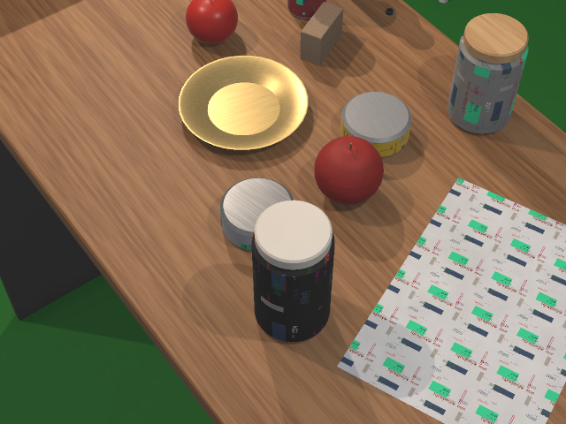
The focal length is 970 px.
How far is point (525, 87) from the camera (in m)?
2.549
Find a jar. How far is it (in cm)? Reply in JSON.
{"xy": [293, 270], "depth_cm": 92.4}
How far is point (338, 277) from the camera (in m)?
1.080
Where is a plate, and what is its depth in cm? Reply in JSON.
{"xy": [243, 102], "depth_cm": 123.6}
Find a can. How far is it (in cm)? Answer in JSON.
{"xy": [378, 121], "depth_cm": 117.5}
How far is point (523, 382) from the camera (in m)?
1.002
